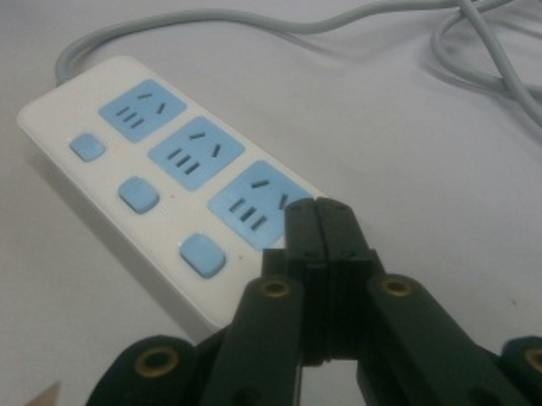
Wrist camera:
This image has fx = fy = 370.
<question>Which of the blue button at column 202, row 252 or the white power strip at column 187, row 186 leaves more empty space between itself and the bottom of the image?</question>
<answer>the white power strip</answer>
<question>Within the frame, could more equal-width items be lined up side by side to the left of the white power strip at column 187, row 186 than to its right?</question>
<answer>no</answer>
